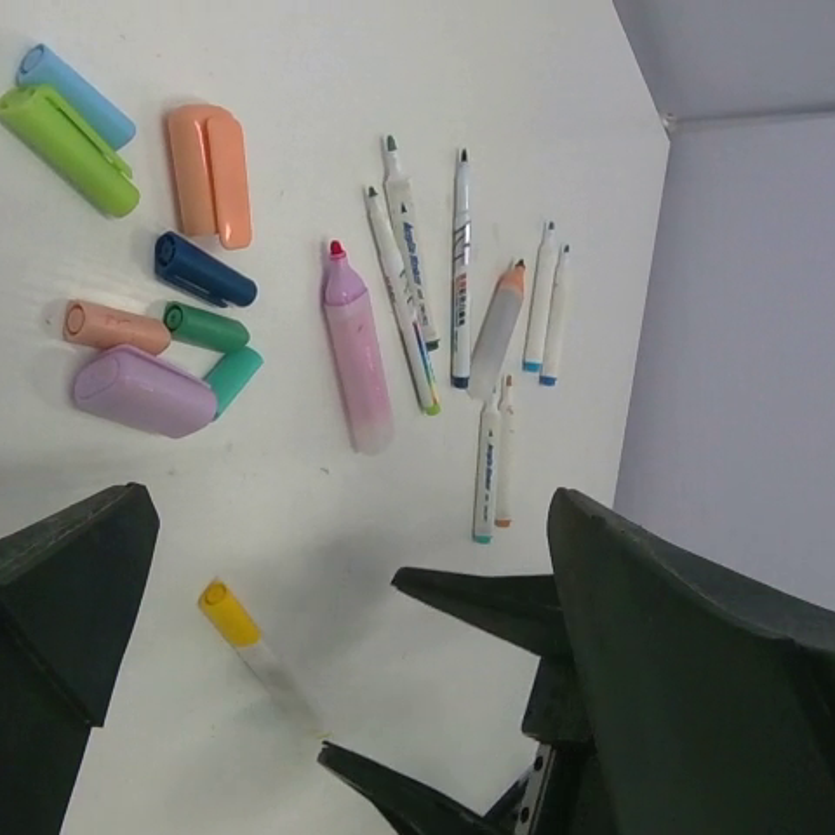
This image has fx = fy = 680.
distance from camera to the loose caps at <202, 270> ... 22.4cm.
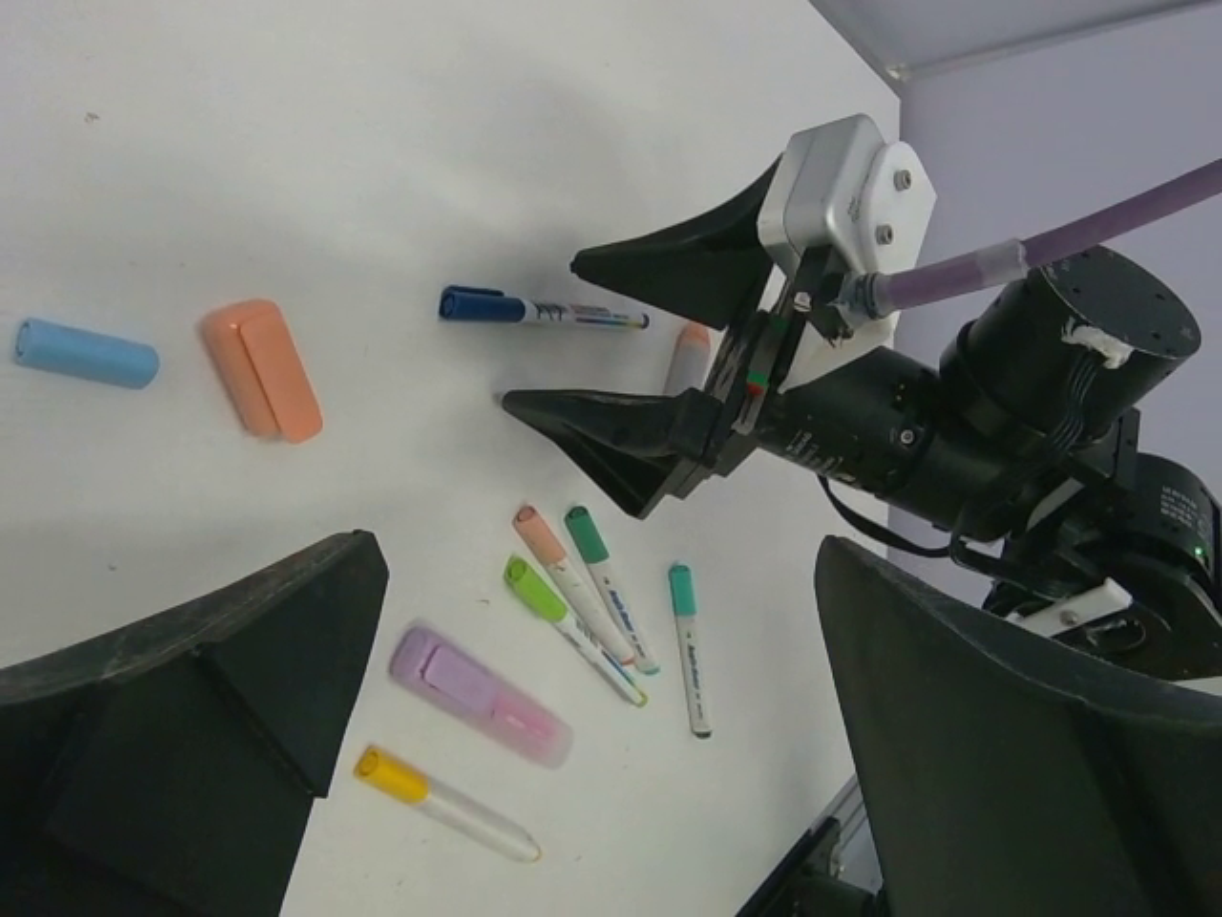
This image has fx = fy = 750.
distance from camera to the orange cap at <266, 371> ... 22.9cm.
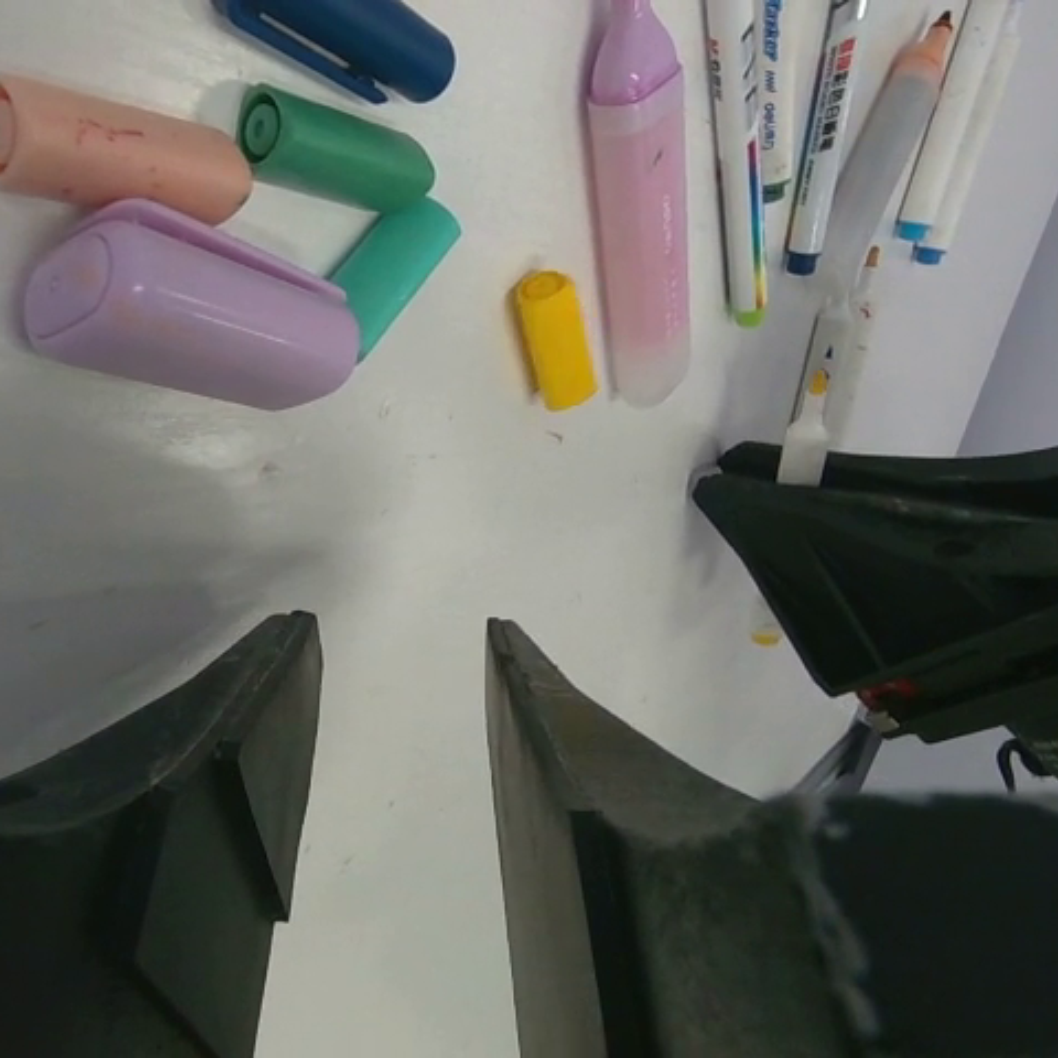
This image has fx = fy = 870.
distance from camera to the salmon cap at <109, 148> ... 9.9cm.
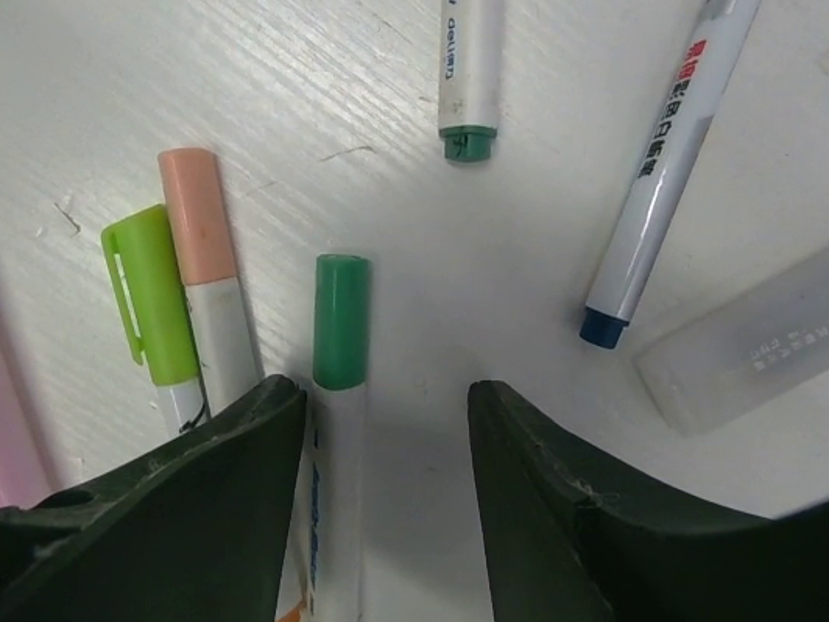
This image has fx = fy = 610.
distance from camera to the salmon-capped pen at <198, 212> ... 13.7cm.
